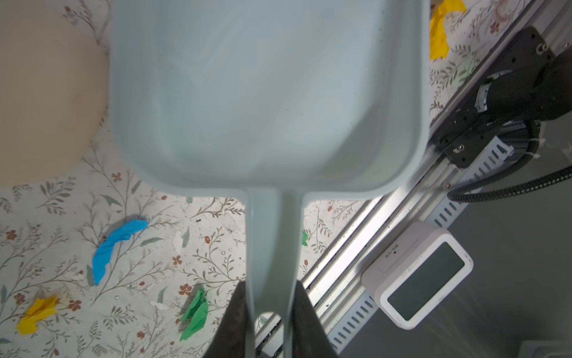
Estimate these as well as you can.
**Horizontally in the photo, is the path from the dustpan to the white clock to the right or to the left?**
right

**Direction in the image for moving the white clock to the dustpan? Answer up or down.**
up

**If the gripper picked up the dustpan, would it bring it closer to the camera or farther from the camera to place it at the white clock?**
farther

